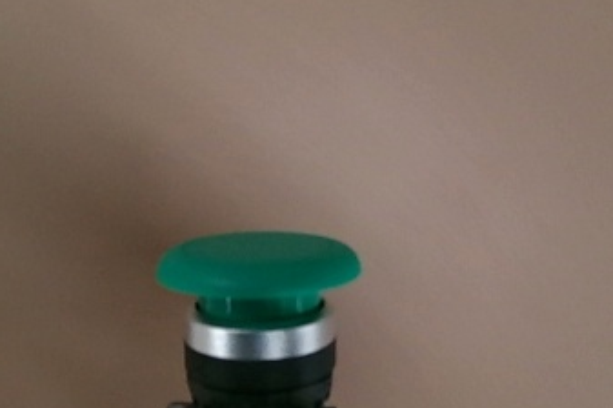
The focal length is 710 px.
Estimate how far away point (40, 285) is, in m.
0.321
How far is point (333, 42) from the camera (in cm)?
32.0
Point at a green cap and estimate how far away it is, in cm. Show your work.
Pixel: (261, 266)
Edges: (159, 280), (350, 280)
Size in pixels = 350 − 159 = 191 px
Actual size ≈ 3.9 cm
Distance from the camera = focal length × actual size ÷ size in pixels = 710 × 3.9 ÷ 191 = 14.5 cm
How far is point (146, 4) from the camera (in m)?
0.314
